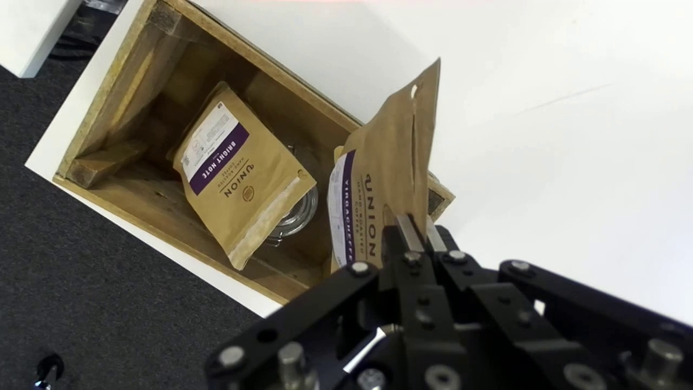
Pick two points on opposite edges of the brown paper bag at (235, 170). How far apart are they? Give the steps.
Physical size ≈ 12.5 cm
Opposite edges: (195, 209), (273, 135)
Apparent size = √((273 − 195)² + (209 − 135)²) = 108 px
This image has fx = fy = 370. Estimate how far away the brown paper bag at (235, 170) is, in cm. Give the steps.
Distance from the camera = focal length × physical size / apparent size = 370 × 12.5 / 108 = 42.8 cm
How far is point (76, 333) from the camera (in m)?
1.484
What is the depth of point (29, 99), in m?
1.213
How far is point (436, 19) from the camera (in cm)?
48.5
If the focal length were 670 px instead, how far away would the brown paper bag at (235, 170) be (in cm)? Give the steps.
Distance from the camera = focal length × physical size / apparent size = 670 × 12.5 / 108 = 77.5 cm
